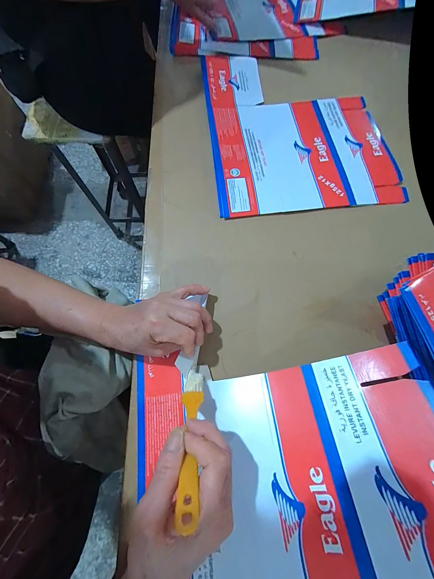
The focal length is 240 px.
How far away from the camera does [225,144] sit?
39.3cm

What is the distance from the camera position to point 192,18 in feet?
1.496

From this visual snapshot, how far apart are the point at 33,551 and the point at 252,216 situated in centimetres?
52.2

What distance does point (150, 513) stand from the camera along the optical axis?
0.529 ft

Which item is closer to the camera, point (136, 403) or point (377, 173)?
point (136, 403)

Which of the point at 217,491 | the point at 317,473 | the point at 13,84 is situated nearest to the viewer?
the point at 217,491

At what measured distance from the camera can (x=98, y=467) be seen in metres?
0.347

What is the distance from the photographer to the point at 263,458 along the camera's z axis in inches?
9.33

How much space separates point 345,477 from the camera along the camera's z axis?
204 mm

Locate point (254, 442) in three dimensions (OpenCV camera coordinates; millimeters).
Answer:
(39, 159, 247)

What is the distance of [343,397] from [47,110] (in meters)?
0.893

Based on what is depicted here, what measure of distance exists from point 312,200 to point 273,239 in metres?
0.090

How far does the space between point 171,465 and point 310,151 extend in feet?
1.534

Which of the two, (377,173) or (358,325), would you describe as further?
(377,173)

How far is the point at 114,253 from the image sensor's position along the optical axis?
3.641 ft

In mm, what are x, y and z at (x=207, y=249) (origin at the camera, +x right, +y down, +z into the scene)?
(-14, -59, 350)

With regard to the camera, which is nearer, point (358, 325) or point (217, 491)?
point (217, 491)

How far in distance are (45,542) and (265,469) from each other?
31.8 centimetres

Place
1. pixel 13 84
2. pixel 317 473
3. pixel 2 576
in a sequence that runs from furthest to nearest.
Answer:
pixel 13 84, pixel 2 576, pixel 317 473

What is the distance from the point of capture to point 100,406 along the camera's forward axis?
28.8 centimetres

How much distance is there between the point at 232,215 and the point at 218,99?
24.2cm

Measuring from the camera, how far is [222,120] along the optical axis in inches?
16.34

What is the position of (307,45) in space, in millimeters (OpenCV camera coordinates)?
(186, -500, 487)
